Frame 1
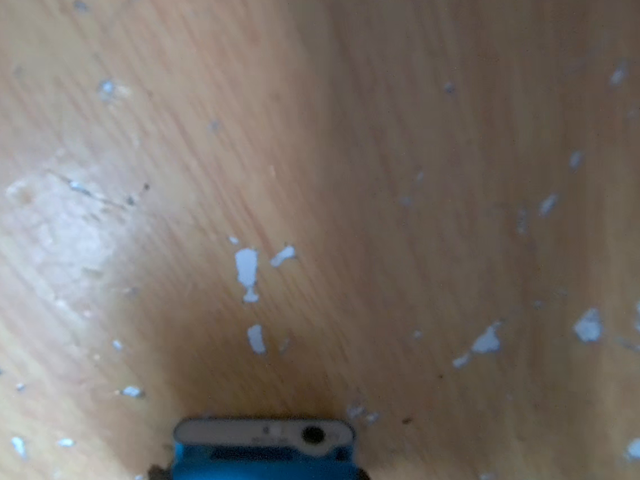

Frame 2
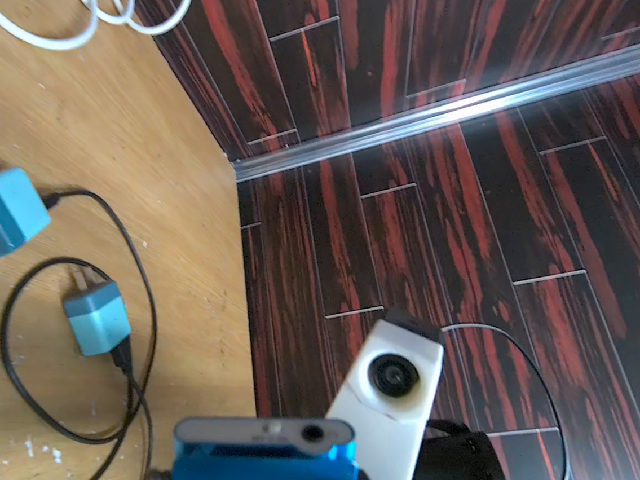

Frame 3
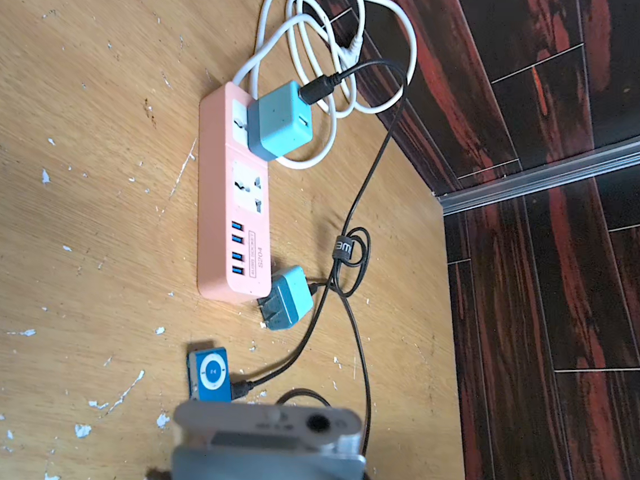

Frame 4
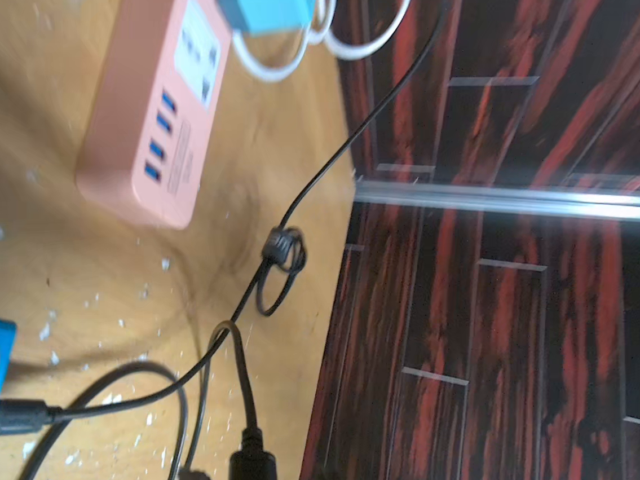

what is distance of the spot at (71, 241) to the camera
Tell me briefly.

About 152 millimeters.

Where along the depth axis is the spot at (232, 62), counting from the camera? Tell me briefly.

Approximately 276 millimeters.

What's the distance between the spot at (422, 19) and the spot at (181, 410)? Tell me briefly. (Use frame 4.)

Close to 516 millimeters.

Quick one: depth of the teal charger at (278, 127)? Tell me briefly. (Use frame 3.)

Maybe 291 millimeters.

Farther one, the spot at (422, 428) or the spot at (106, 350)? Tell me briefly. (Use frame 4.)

It would be the spot at (422, 428).

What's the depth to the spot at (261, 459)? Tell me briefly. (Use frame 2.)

The spot at (261, 459) sits about 81 millimeters away.

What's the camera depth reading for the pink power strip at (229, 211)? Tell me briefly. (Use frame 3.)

Estimated at 270 millimeters.

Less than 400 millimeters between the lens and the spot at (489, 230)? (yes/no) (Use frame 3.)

No

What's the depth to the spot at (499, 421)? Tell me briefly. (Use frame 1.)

Looks like 105 millimeters.

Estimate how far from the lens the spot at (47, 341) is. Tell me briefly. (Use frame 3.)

Approximately 173 millimeters.

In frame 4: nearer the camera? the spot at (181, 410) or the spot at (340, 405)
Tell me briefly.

I'd say the spot at (181, 410).

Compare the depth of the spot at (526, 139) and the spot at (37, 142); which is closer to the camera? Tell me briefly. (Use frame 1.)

Should be the spot at (37, 142).

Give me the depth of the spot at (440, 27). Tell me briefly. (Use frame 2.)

About 691 millimeters.

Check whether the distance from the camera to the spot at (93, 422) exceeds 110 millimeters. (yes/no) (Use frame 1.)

No

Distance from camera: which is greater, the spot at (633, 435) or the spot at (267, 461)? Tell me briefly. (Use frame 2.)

I think the spot at (633, 435).

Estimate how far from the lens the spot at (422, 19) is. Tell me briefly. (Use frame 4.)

Roughly 532 millimeters.

